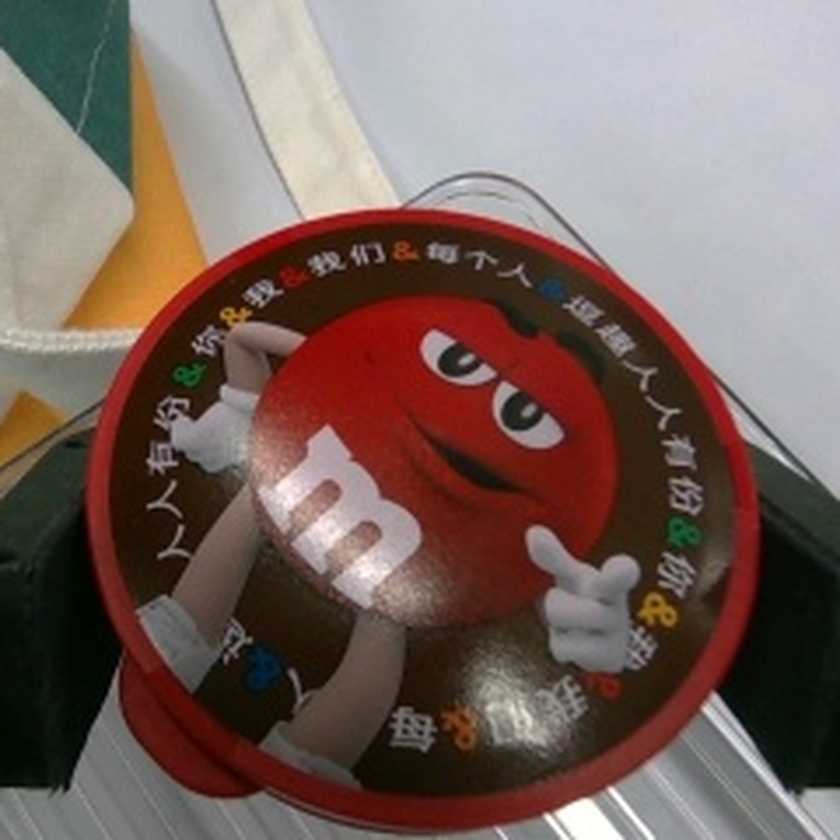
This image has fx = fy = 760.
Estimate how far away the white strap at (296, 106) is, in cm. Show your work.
True size ≈ 2.4 cm
Edges: (260, 125), (336, 88)
Apparent size = √((336 − 260)² + (125 − 88)²) = 85 px
Distance = focal length × true size / apparent size = 760 × 2.4 / 85 = 21.5 cm
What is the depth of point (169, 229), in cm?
16.3
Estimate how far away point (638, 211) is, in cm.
19.9
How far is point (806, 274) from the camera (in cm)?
19.4
